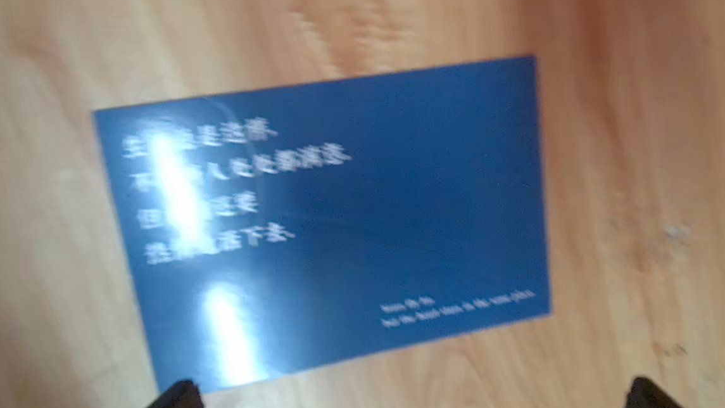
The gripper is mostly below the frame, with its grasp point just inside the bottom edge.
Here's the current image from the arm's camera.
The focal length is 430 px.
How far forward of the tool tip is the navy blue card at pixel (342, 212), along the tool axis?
The navy blue card at pixel (342, 212) is 0.06 m ahead.
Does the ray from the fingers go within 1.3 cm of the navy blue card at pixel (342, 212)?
No.
